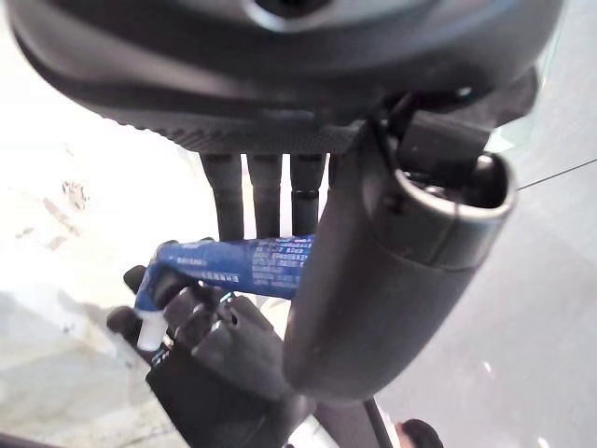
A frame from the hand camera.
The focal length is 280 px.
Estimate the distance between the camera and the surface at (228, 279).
About 13.2cm from the camera.
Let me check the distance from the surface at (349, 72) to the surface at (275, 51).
Close to 1.1cm.
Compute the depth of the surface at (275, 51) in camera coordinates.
About 4.1cm from the camera.
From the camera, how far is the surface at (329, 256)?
It's roughly 6.3cm from the lens.
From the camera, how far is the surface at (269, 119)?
Around 5.3cm.
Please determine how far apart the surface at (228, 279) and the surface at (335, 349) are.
Around 7.6cm.
